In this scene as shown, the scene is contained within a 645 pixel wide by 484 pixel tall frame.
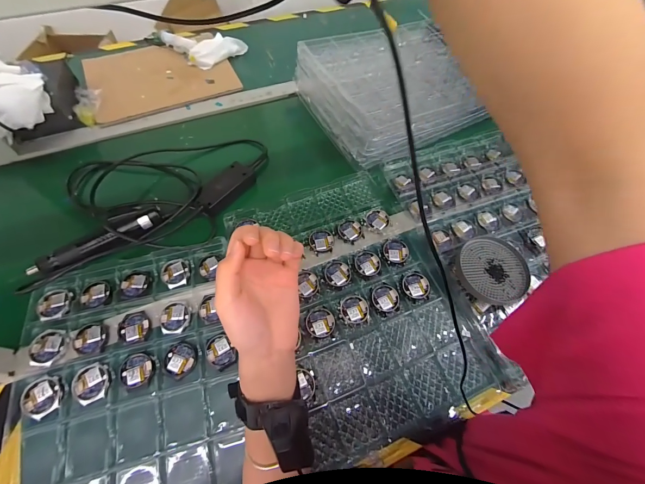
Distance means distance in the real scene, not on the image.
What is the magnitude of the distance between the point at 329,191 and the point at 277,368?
1.324 feet

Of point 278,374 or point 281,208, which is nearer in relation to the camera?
point 278,374

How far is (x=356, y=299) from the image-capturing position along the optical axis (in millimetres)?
501

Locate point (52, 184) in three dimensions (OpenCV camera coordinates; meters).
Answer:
(-0.637, -0.137, 0.715)

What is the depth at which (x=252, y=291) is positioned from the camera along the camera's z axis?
0.271m

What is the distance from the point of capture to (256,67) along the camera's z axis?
2.595ft

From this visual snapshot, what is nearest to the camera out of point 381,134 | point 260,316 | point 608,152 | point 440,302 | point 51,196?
point 608,152

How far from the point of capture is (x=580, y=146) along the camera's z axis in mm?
146

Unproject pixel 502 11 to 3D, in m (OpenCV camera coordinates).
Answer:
(0.086, -0.110, 0.144)

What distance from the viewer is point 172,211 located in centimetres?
55.6

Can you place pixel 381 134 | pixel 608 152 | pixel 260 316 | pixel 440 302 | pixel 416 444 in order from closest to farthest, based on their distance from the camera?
pixel 608 152, pixel 260 316, pixel 416 444, pixel 440 302, pixel 381 134

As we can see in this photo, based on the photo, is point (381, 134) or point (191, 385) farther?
point (381, 134)

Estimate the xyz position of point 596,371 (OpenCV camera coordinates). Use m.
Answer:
(0.140, 0.066, 0.156)

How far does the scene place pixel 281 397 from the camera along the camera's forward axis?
283mm

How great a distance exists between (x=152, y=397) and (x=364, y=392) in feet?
0.958

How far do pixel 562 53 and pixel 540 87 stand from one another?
0.016 metres

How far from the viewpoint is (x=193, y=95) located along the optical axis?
0.713 metres

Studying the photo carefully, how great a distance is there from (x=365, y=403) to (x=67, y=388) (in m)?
0.415

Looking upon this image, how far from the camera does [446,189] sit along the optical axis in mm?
612

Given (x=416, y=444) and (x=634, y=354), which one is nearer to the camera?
(x=634, y=354)

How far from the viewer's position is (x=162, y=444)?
1.310 ft

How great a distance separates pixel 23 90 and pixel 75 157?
183mm

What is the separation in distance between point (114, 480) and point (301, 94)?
0.750 metres
